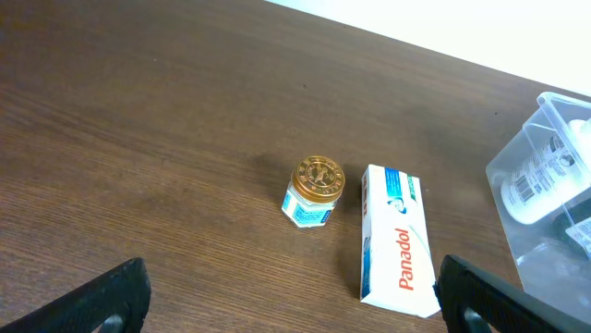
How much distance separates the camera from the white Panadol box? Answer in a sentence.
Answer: The white Panadol box appears at a camera distance of 21.7 cm.
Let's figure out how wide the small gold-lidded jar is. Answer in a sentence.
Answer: Edge to edge, the small gold-lidded jar spans 3.6 cm.
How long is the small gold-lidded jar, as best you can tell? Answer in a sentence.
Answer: The maximum extent of the small gold-lidded jar is roughly 5.9 cm.
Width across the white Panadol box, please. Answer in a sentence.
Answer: The width across the white Panadol box works out to 5.0 cm.
